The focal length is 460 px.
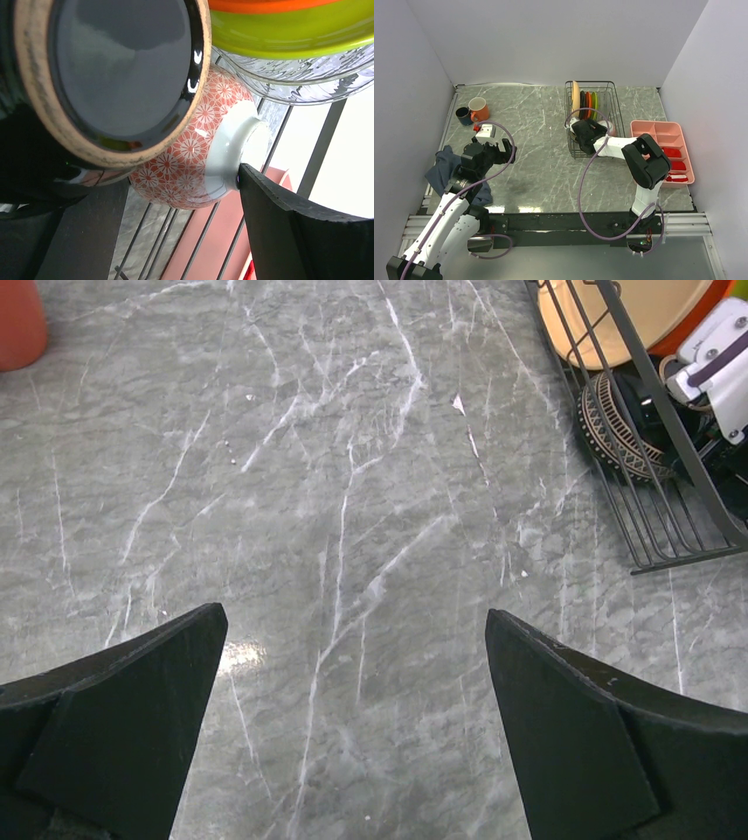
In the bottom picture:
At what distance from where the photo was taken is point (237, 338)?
37.3 cm

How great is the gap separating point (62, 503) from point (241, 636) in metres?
0.149

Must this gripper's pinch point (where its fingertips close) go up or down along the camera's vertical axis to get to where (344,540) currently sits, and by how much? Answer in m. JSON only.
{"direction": "up", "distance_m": 0.034}

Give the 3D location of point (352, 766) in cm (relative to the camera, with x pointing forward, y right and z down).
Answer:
(28.9, -1.3, 12.9)

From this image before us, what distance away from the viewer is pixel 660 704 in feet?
0.241

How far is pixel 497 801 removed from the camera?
0.989 feet

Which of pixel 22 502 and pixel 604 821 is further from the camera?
pixel 22 502

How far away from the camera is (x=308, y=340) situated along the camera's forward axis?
38.9cm

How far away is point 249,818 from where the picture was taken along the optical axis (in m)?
0.267

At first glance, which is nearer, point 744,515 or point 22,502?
point 22,502

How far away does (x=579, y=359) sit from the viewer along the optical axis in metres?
0.400

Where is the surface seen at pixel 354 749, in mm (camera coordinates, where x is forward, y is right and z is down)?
(292, -11, 120)

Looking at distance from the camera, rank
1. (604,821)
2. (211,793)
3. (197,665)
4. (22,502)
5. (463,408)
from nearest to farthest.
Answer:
(604,821) → (197,665) → (211,793) → (22,502) → (463,408)

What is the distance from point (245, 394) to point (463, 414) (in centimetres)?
18.5

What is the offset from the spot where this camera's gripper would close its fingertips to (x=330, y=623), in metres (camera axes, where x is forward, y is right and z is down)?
(0.166, -0.023, 0.024)

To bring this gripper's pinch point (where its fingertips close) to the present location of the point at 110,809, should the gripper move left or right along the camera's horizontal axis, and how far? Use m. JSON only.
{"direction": "left", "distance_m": 0.044}

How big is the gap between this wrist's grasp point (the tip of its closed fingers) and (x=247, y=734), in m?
0.175

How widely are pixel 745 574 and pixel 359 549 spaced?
0.358m

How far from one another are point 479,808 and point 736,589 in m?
0.309

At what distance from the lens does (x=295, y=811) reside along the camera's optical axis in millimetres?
274

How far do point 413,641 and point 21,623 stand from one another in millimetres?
247

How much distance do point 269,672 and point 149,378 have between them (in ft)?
0.788

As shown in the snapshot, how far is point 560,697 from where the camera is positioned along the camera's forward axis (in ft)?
0.297

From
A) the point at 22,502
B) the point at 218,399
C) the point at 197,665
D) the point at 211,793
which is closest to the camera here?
the point at 197,665

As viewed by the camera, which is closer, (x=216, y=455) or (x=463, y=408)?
(x=216, y=455)

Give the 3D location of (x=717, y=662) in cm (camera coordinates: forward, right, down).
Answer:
(37.5, 28.7, 8.2)

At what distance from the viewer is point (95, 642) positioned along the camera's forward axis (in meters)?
0.279
